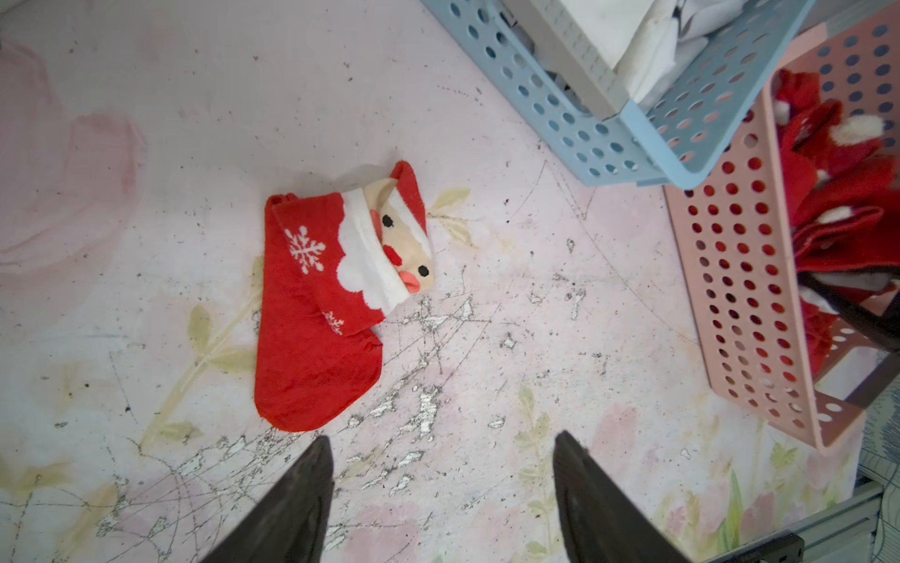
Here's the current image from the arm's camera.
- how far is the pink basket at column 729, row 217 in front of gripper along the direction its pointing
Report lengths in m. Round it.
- About 0.17 m
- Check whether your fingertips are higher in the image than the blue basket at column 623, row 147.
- No
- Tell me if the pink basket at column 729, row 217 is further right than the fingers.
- Yes
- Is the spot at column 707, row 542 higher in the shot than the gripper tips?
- No
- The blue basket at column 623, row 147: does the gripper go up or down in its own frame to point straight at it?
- Up
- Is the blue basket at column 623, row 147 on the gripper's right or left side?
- Right
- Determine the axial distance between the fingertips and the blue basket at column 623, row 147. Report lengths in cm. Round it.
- About 13 cm
